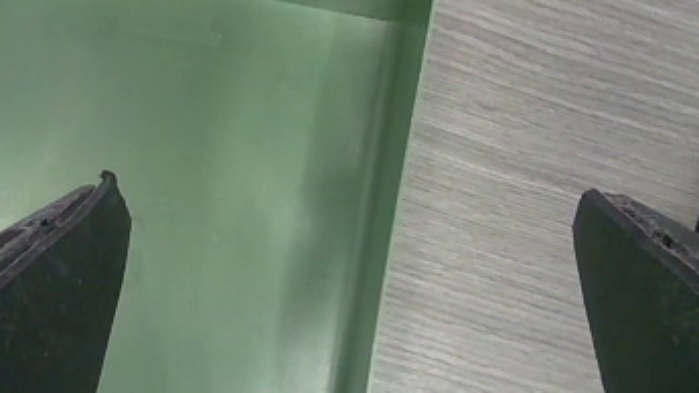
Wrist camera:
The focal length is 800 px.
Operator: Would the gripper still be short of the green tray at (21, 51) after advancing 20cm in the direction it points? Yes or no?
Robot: No.
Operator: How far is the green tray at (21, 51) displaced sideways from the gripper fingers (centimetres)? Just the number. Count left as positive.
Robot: 12.9
